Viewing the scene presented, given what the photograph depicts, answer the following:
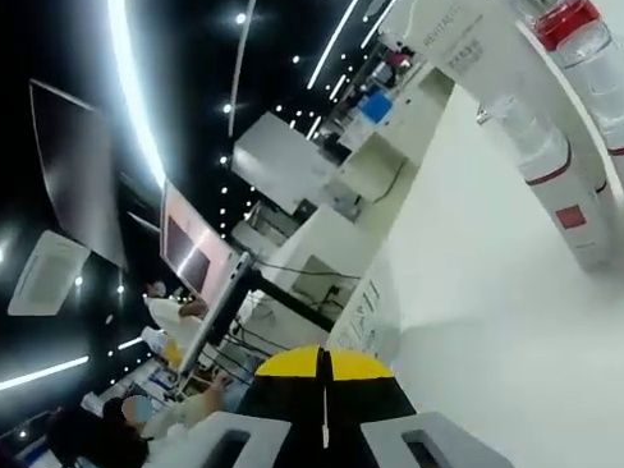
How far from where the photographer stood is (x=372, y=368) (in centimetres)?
9.0

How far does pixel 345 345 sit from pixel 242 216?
17.337ft

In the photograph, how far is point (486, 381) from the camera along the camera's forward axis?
0.429ft

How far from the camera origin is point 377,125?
2632 mm

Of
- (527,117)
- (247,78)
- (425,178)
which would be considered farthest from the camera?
(247,78)

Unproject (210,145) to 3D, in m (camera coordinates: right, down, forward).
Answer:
(-1.662, -1.433, 4.016)

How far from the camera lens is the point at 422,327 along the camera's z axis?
0.233 m

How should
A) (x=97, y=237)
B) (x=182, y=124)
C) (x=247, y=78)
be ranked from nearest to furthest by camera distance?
(x=97, y=237), (x=182, y=124), (x=247, y=78)

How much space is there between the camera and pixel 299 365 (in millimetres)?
96

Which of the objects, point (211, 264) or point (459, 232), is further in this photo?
point (211, 264)

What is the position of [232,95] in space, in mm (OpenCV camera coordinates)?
(-1194, -2025, 3480)

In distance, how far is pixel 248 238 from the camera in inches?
210.09

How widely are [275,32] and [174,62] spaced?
5.468ft

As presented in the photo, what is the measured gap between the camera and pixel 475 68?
0.094 m

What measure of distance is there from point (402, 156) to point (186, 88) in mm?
2984

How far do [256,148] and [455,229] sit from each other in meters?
4.633

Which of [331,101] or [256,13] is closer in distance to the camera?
[256,13]

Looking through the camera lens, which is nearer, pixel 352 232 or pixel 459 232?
pixel 459 232

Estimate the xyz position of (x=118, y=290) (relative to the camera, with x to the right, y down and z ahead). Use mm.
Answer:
(-3270, 956, 3629)

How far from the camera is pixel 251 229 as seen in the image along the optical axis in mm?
5376

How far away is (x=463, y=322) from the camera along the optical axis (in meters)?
0.188

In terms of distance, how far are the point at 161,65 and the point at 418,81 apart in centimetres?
249.6

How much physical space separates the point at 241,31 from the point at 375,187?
2.629 metres
